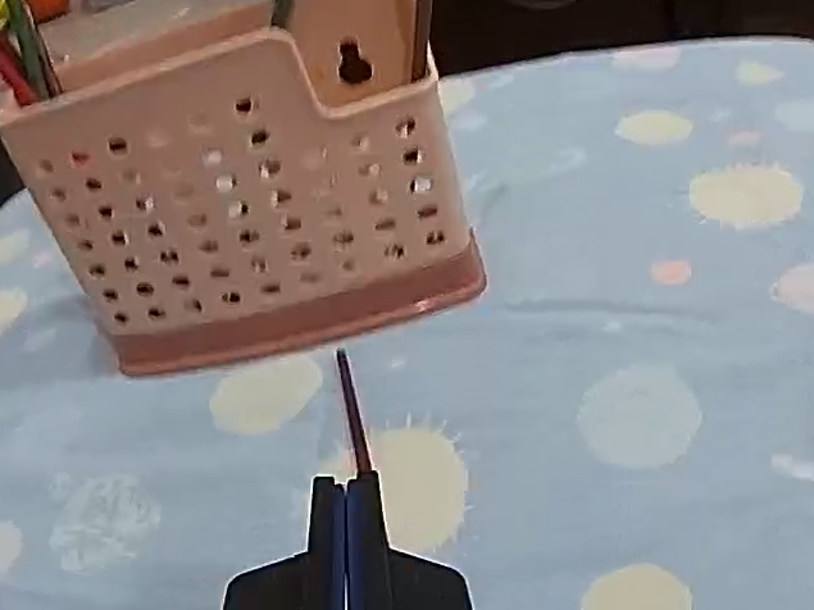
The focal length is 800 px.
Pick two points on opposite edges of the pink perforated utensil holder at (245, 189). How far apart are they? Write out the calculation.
Real size ≈ 15.8 cm
Edge pixels: (194, 23), (287, 349)
Apparent size = √((287 − 194)² + (349 − 23)²) = 339 px
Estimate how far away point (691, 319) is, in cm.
31.0
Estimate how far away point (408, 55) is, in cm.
34.3
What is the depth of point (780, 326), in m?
0.292
